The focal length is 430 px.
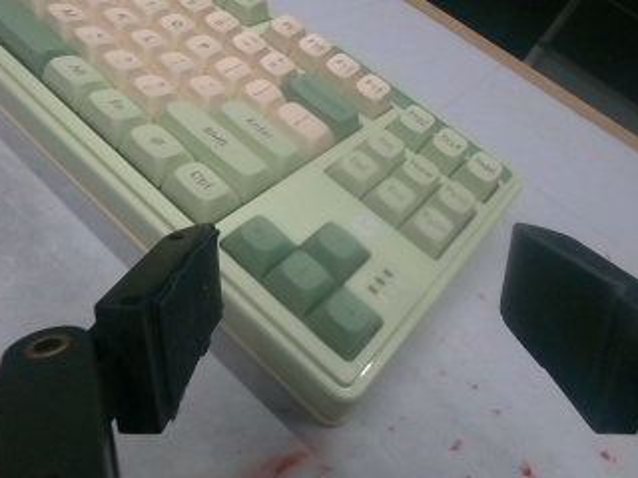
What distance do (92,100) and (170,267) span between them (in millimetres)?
113

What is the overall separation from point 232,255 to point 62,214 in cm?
6.8

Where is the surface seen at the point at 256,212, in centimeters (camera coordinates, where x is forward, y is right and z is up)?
(15.5, -2.2, 1.0)

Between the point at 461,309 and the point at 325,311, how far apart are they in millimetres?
82

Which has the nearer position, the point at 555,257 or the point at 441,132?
the point at 555,257

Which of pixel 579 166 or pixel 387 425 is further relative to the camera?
pixel 579 166

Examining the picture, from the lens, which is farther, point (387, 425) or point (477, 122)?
point (477, 122)

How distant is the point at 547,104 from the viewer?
352 millimetres

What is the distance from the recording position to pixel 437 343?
171 millimetres

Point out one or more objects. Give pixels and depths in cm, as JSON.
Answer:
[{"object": "keyboard", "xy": [236, 120], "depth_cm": 17.1}]

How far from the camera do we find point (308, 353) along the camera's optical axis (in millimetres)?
130

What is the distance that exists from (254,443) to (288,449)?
0.035 ft

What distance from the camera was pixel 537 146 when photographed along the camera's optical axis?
11.88 inches

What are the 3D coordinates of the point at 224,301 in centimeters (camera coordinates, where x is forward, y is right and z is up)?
(13.7, -3.0, -2.0)

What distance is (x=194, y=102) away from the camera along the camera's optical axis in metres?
0.176

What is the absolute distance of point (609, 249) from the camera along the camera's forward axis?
251 millimetres

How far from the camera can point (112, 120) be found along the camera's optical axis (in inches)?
6.05

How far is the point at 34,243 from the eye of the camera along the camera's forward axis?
146mm
